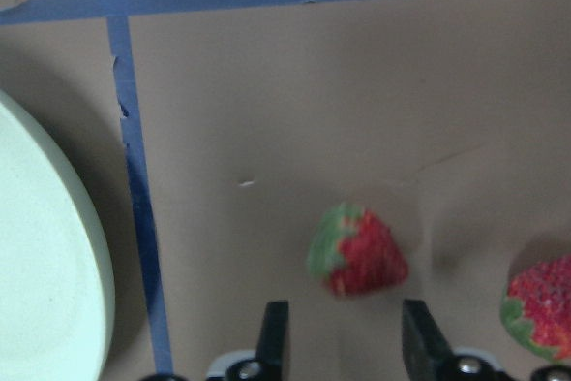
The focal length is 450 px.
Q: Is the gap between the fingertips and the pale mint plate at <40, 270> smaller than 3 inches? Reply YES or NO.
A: NO
